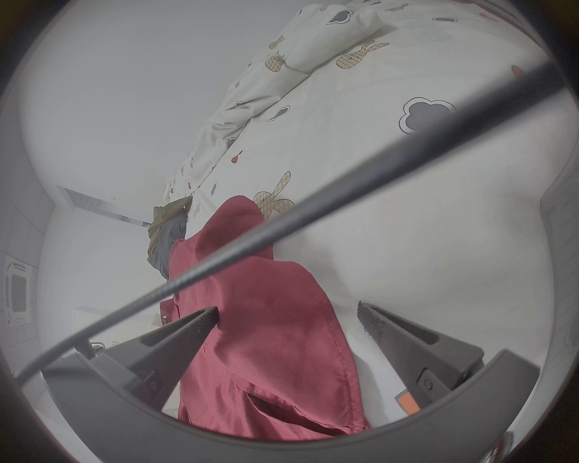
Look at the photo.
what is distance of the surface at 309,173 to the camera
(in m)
0.15 m, roughly.
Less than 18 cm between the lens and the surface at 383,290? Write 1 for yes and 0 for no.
1
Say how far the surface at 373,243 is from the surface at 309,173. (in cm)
About 9 cm apart.
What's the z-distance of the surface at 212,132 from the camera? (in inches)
It's about 15 in away.
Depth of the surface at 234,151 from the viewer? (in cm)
About 36 cm from the camera.
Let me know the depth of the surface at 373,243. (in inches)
The surface at 373,243 sits about 4 in away.
